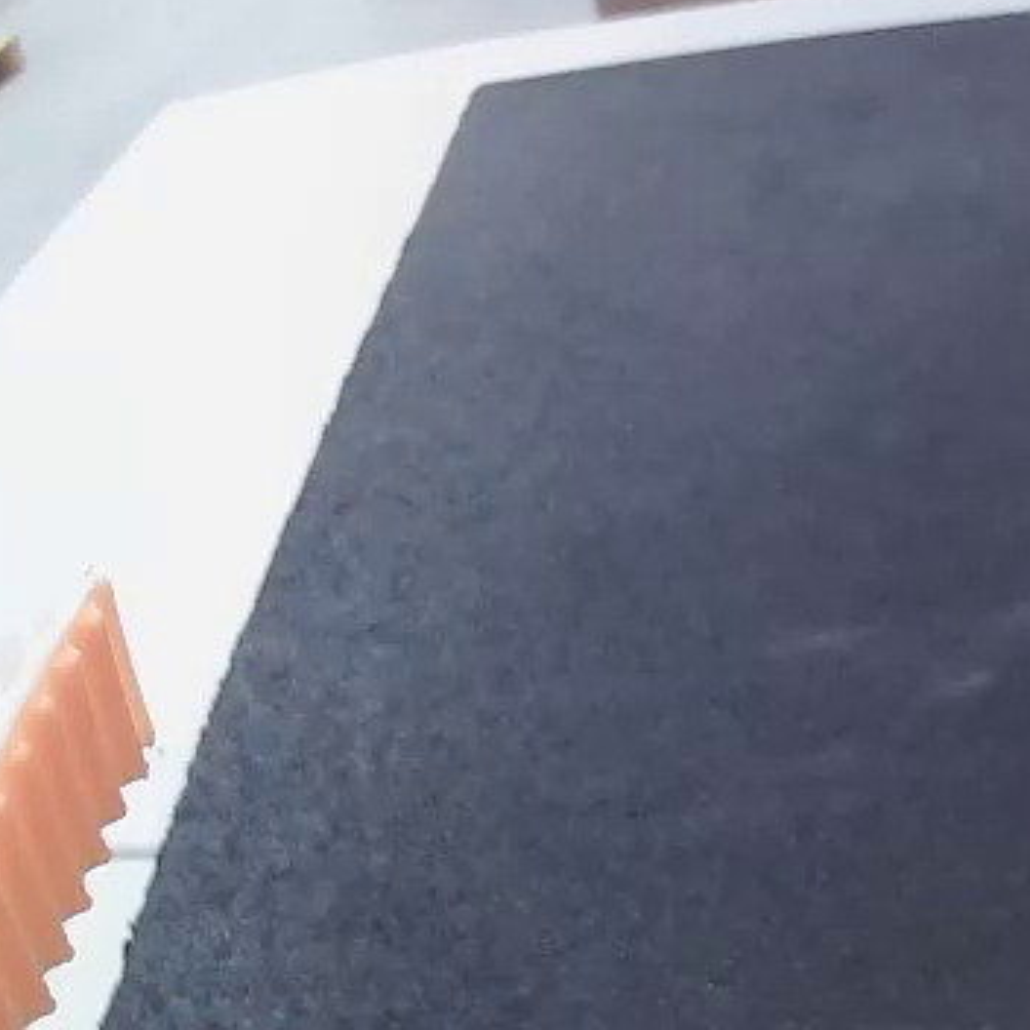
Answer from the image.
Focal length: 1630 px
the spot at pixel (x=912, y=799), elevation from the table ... 0.0 in
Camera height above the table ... 10.8 in
